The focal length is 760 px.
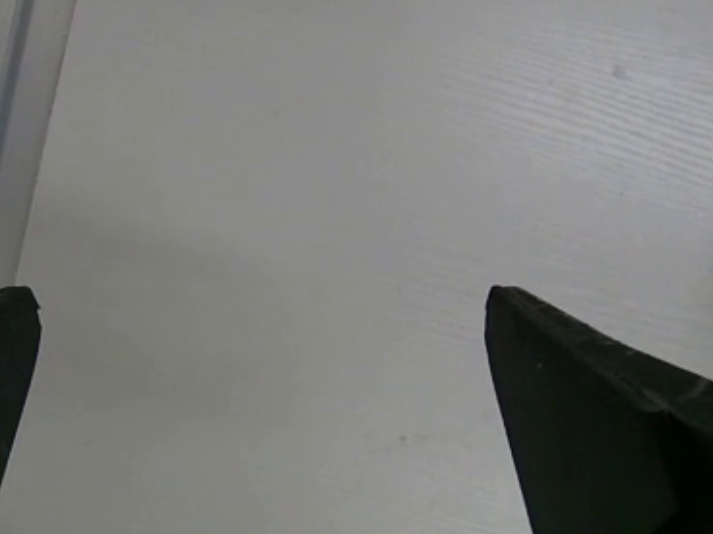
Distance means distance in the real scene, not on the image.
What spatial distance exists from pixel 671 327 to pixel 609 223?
2.24 inches

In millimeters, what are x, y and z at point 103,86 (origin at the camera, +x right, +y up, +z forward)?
(-117, 84, 337)

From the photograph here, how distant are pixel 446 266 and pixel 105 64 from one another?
18.3 centimetres

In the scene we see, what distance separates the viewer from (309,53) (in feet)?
1.110

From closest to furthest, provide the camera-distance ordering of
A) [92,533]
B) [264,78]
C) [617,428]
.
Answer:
1. [617,428]
2. [264,78]
3. [92,533]

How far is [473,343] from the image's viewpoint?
0.362 metres

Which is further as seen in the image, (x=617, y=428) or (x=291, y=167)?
(x=291, y=167)

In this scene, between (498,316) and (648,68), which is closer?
(498,316)

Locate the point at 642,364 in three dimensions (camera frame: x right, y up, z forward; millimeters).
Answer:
(38, -13, 105)

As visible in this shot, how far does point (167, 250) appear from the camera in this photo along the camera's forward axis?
1.149 feet

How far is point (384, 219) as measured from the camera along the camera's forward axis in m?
0.352

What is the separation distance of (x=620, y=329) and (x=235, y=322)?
17.9cm

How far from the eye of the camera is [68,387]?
0.359 meters

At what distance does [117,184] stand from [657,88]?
0.249 m

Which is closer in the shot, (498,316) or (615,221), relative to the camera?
(498,316)

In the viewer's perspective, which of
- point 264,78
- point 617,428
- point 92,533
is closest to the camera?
point 617,428

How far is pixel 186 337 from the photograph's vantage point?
0.357 m

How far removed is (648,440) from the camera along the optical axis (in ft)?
0.289

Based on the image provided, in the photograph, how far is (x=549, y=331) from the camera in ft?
0.393

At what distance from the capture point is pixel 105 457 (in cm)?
36.5

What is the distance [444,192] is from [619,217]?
0.262 feet

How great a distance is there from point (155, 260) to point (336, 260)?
0.278 ft

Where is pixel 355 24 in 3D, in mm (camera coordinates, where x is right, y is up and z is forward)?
(-1, 109, 337)
